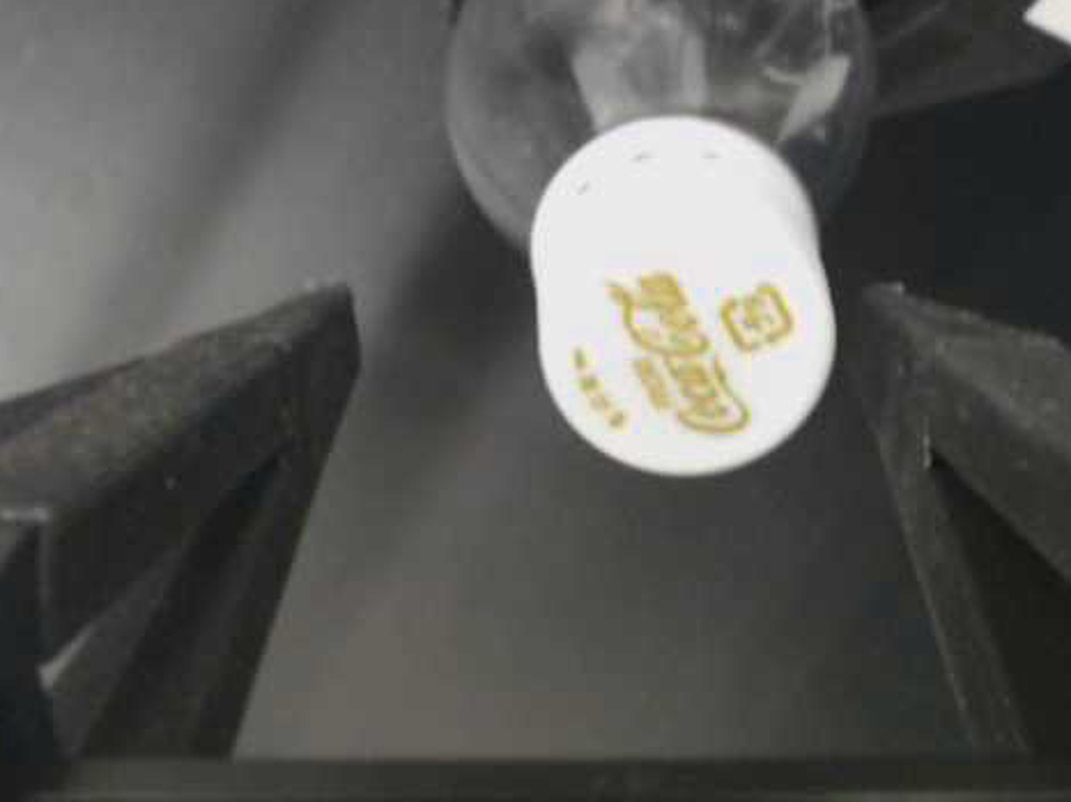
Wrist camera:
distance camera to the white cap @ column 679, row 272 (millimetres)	143
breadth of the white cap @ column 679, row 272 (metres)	0.028
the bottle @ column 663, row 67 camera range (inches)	7.8
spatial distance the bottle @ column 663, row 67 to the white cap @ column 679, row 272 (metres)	0.060
